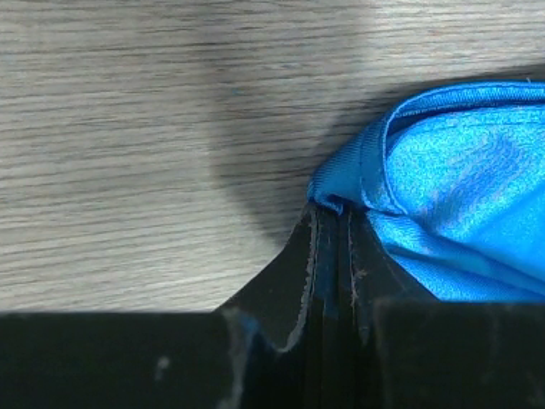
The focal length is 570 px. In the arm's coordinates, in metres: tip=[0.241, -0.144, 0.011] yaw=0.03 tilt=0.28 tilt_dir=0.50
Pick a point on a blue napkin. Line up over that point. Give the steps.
Blue napkin: pixel (508, 191)
Going straight down, the gripper lands at: (333, 208)
Error right in the image ≈ 0.051 m
Error up in the image ≈ -0.004 m
Image right, in the arm's axes = (cos(yaw), sin(yaw)) = (cos(0.03), sin(0.03)) = (1.000, 0.030)
Image up, in the arm's axes = (-sin(yaw), cos(yaw)) = (-0.030, 1.000)
Move = error right × image right + error up × image up = 0.051 × (1.000, 0.030) + (-0.004) × (-0.030, 1.000) = (0.051, -0.002) m
Target = tip + move = (0.241, -0.144) + (0.051, -0.002) = (0.292, -0.146) m
Distance to move = √(0.051² + (-0.002)²) = 0.051 m
Lined up before the move (within 0.02 m)? 0.051 ≥ 0.02, so no
